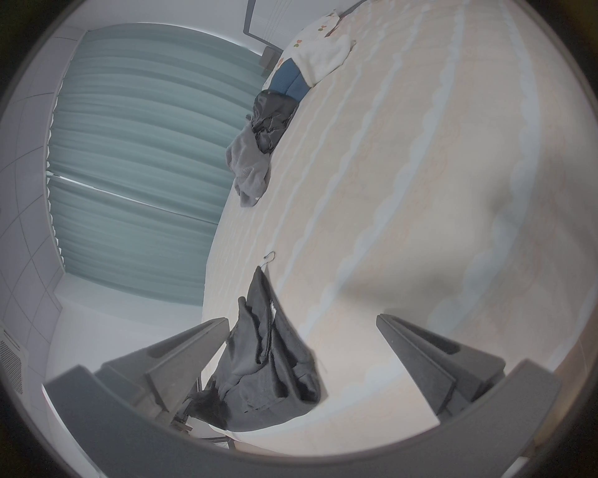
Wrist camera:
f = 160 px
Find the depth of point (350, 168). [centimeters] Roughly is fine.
Approximately 15 centimeters
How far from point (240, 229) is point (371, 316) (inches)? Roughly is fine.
Approximately 18 inches
